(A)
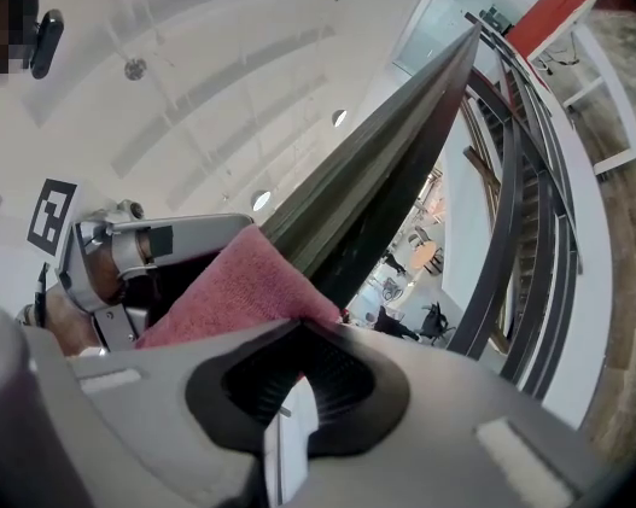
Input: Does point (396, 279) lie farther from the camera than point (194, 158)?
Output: Yes
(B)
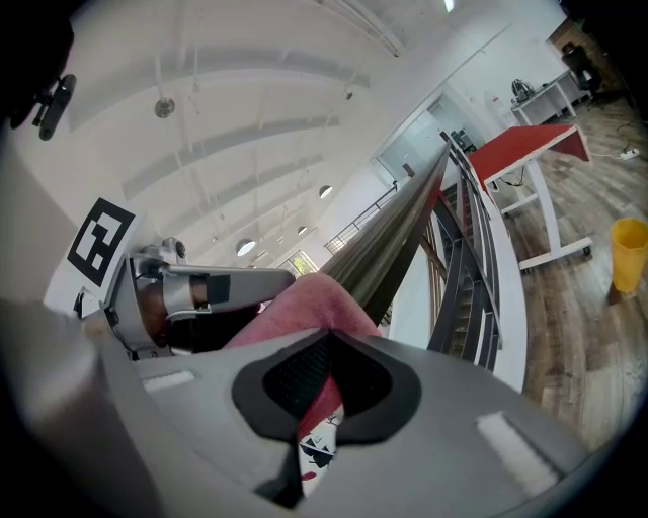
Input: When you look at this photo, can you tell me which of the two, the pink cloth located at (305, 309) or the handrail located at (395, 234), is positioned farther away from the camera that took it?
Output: handrail
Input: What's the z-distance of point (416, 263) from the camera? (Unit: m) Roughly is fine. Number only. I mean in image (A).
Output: 4.3
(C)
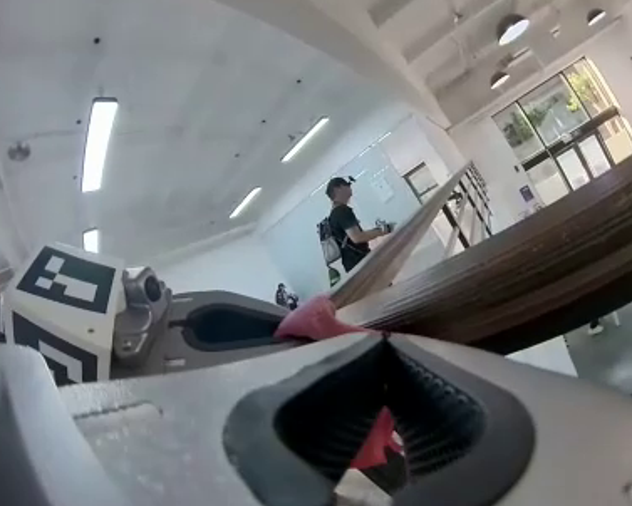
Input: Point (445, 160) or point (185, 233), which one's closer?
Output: point (445, 160)
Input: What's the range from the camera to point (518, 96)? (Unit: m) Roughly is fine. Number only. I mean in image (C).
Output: 3.8
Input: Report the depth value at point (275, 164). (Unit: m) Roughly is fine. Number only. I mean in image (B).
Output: 3.2
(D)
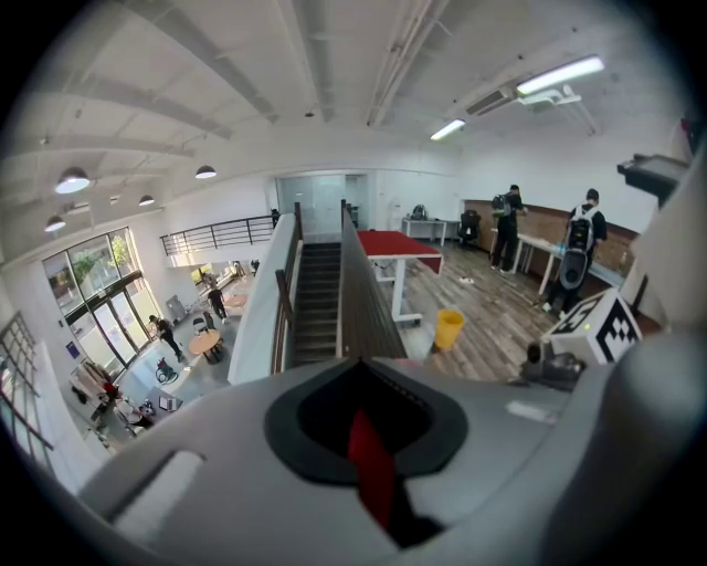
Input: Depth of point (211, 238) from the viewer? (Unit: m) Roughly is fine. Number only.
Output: 3.9
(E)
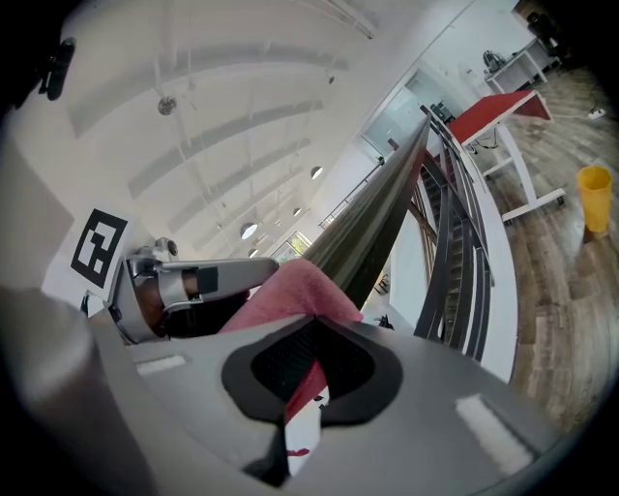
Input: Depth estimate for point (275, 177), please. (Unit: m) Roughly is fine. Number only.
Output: 4.2
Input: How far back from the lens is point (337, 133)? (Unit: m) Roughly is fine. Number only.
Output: 3.9
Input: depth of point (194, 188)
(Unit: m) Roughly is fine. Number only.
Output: 2.3
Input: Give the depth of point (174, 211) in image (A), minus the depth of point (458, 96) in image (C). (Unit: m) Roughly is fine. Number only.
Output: -1.4
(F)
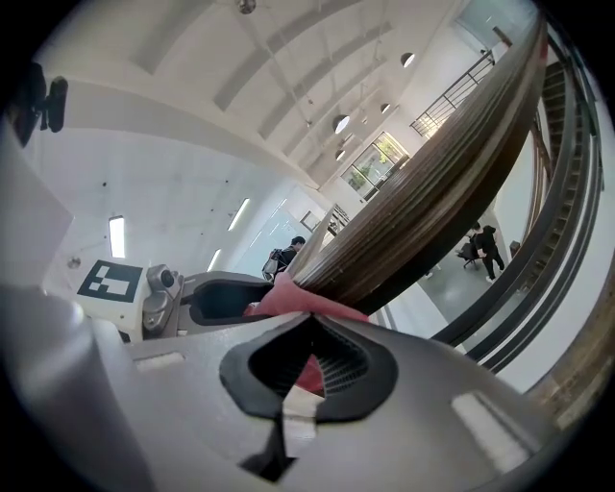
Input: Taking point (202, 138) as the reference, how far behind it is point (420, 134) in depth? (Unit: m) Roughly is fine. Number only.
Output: 3.7
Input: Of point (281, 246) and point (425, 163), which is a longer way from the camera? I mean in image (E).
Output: point (281, 246)
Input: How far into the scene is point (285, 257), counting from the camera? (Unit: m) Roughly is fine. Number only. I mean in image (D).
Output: 3.2
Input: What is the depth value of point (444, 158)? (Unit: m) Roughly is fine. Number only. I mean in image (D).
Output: 3.7
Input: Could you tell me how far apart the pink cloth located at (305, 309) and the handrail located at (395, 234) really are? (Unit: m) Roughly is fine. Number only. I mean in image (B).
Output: 0.1
